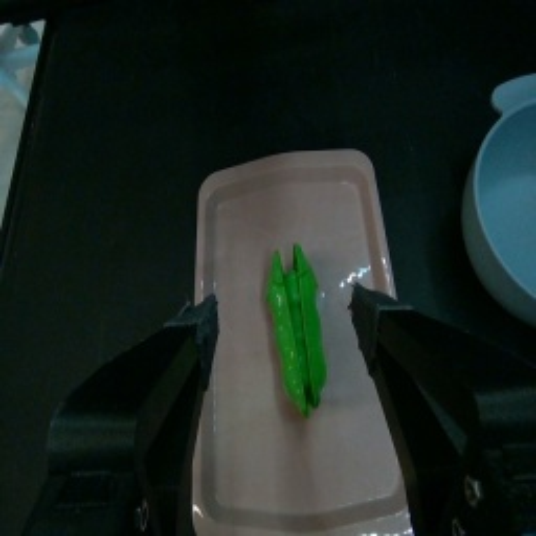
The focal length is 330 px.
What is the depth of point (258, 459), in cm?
21.4
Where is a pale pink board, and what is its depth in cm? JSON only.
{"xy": [231, 451], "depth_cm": 21.8}
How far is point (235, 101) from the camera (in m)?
0.31
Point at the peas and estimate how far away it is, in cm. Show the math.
Pixel: (298, 321)
Opposite edges: (276, 332), (322, 327)
Size in the image = √((322 − 276)² + (332 − 327)²) = 46 px
Actual size ≈ 3.1 cm
Depth = focal length × actual size ÷ size in the image = 330 × 3.1 ÷ 46 = 22.2 cm
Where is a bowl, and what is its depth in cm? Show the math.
Pixel: (505, 210)
Opposite edges: (498, 86), (498, 302)
Size in the image = 302 − 86 = 216 px
Actual size ≈ 16.6 cm
Depth = focal length × actual size ÷ size in the image = 330 × 16.6 ÷ 216 = 25.4 cm
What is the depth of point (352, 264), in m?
0.25
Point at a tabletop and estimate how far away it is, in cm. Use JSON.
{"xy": [124, 126], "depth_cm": 31.9}
